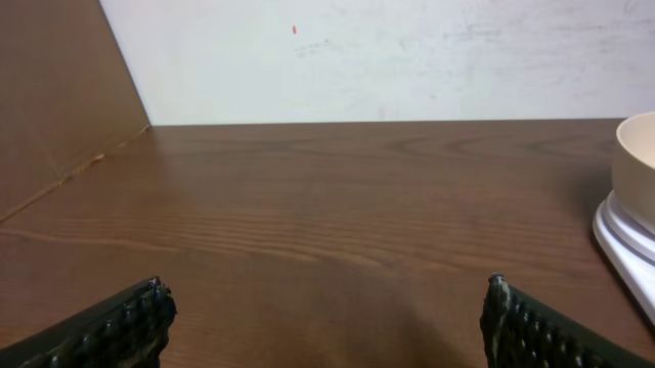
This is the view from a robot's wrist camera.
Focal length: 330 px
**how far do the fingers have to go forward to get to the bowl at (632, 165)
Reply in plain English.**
I'd say 160 mm.

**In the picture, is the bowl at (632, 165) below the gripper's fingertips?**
No.

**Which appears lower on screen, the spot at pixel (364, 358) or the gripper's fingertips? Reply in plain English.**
The spot at pixel (364, 358) is lower in the picture.

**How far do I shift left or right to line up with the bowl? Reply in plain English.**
About 230 mm right.

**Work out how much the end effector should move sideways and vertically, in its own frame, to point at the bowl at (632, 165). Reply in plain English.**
The gripper should go 230 mm right and 25 mm down.

